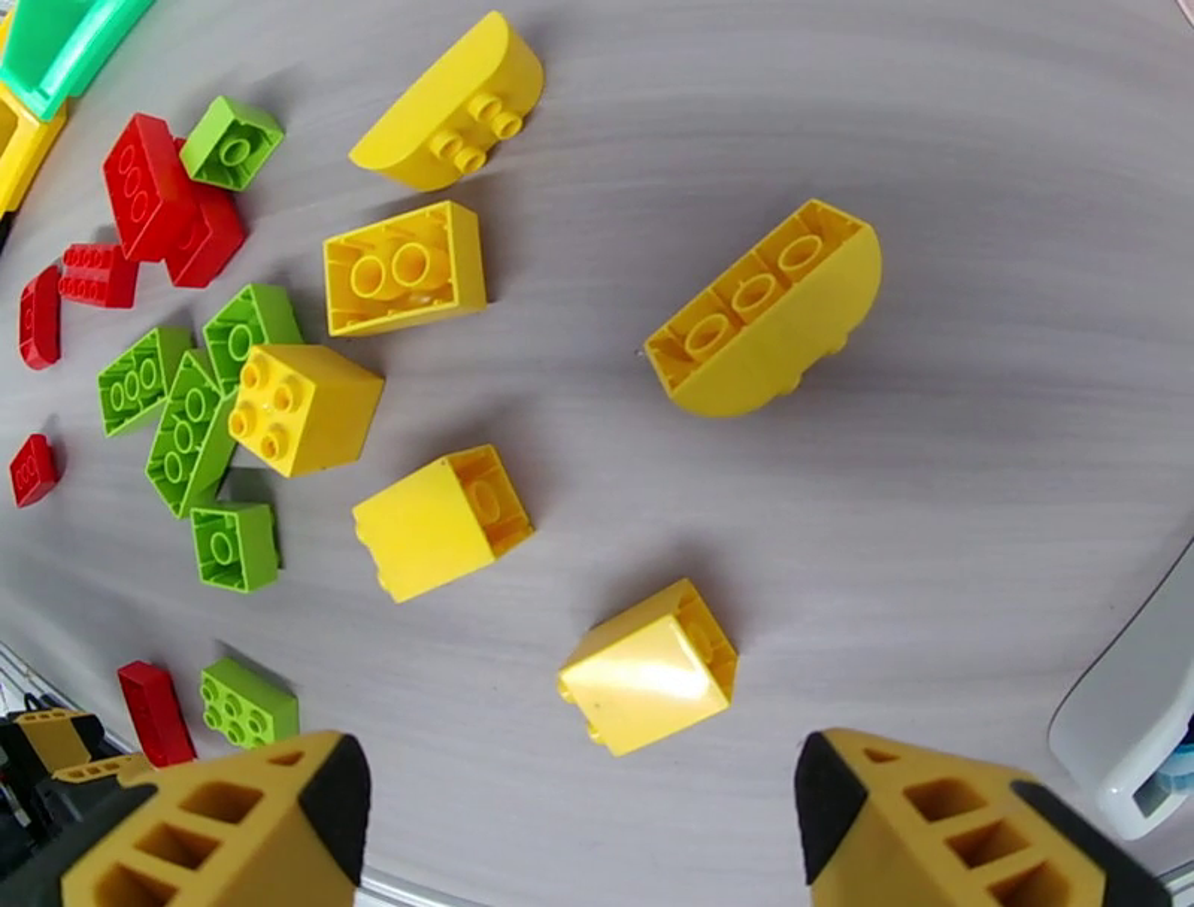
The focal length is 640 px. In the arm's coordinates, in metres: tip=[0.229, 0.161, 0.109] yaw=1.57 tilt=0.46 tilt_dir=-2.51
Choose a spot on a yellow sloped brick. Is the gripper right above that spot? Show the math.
Yellow sloped brick: at (649, 666)
Going straight down, the gripper lands at: (685, 619)
Offset right in the image ≈ -0.008 m
Offset up in the image ≈ -0.013 m
Image right, in the arm's axes = (cos(yaw), sin(yaw)) = (cos(1.57), sin(1.57)) = (0.001, 1.000)
Image up, in the arm's axes = (-sin(yaw), cos(yaw)) = (-1.000, 0.001)
Move = offset right × image right + offset up × image up = -0.008 × (0.001, 1.000) + (-0.013) × (-1.000, 0.001) = (0.013, -0.008) m
Goal = tip + move = (0.229, 0.161) + (0.013, -0.008) = (0.242, 0.153) m
Distance to move = √(0.013² + (-0.008)²) = 0.015 m
Lined up (within 0.02 m)? 0.015 < 0.02, so yes
